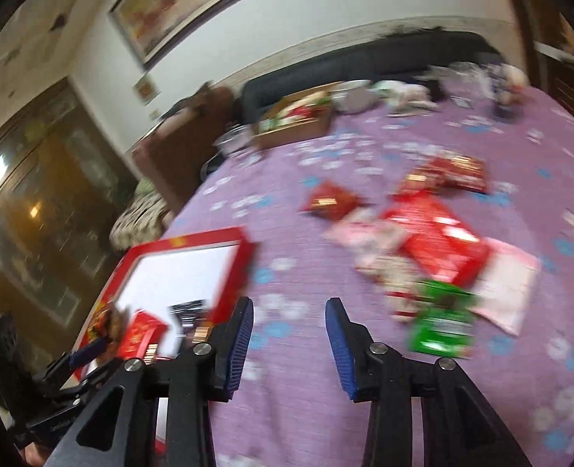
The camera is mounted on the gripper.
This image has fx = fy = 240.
- How far is the purple flowered tablecloth at (319,421) from where the picture was taken?
- In this image, the depth of the purple flowered tablecloth at (319,421) is roughly 12.9cm.
- How far is the point at (83,214) from where the picture was taken?
- In this image, the depth of the point at (83,214) is roughly 218.1cm.
- How far is the point at (220,414) from where the picture was taken?
- In this image, the depth of the point at (220,414) is roughly 15.4cm.
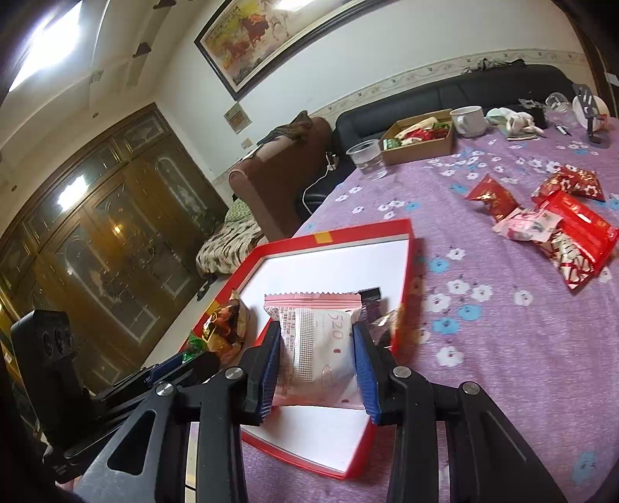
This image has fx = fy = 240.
- How far is the pink-white packet at (315,341) from where the picture was taken?
- In this image, the depth of the pink-white packet at (315,341) is roughly 10.8cm.
- How far is the point at (424,267) from where the picture was taken?
- In this image, the depth of the point at (424,267) is roughly 23.2cm.
- How far is the tray at (364,228) from where the picture was taken?
- In this image, the depth of the tray at (364,228) is roughly 29.5cm.
